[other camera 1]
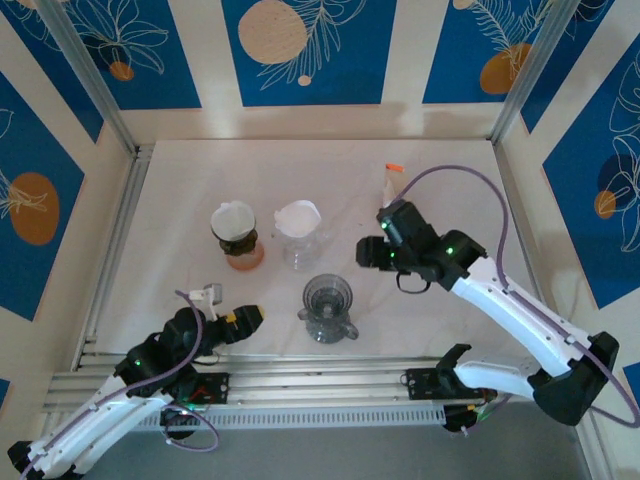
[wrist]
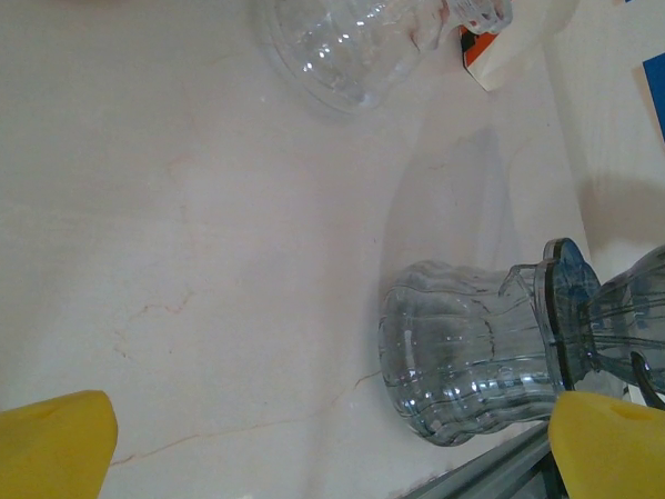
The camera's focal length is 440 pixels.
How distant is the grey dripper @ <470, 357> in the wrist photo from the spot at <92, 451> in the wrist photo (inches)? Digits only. 6.7
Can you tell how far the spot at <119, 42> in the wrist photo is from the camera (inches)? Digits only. 6.9
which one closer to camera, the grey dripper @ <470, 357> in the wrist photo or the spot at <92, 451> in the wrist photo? spot at <92, 451> in the wrist photo
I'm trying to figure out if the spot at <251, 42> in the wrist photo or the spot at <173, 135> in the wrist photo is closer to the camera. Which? spot at <173, 135> in the wrist photo
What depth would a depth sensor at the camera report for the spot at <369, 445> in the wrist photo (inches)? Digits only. 9.1
